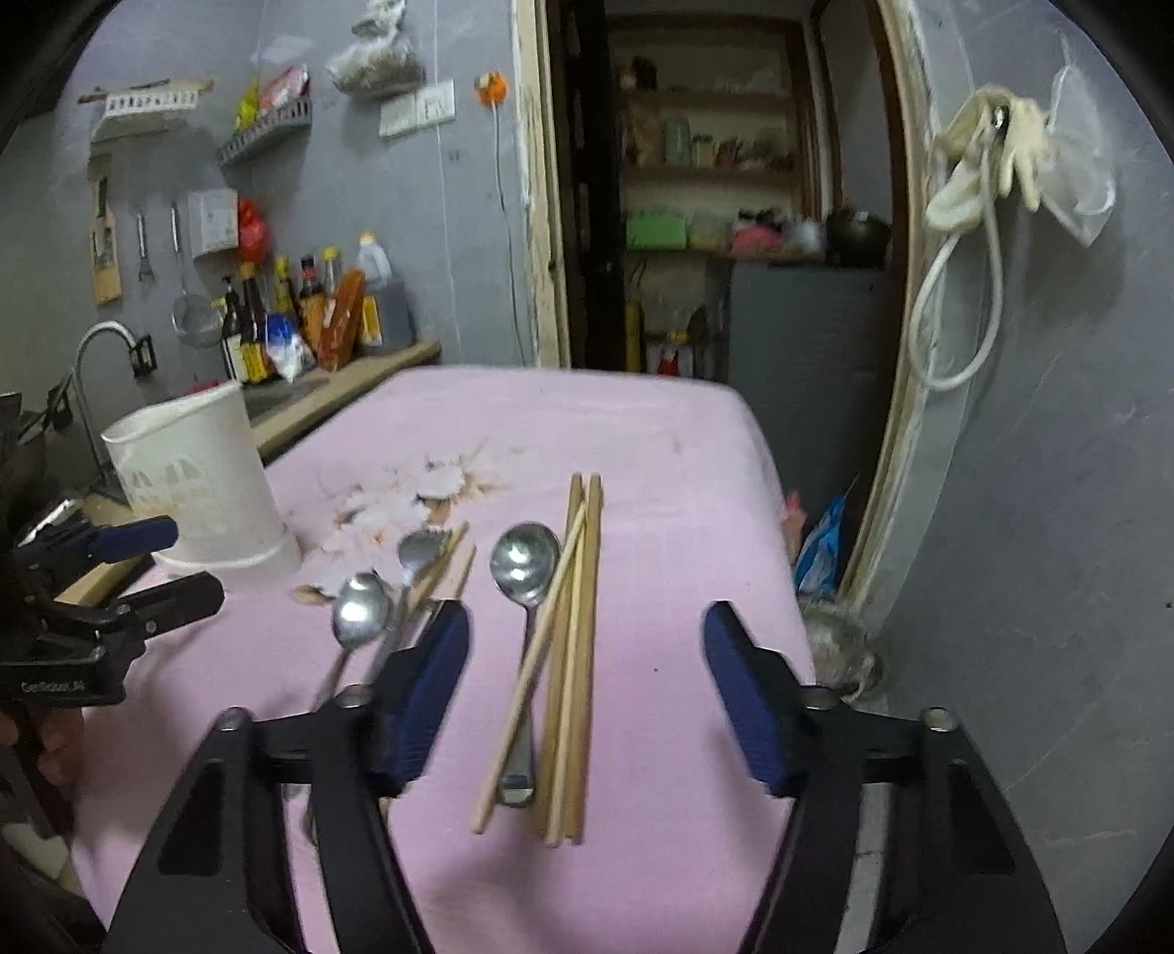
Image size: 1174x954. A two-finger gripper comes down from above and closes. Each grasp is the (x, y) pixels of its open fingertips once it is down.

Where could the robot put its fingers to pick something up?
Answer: [[518, 602], [618, 601]]

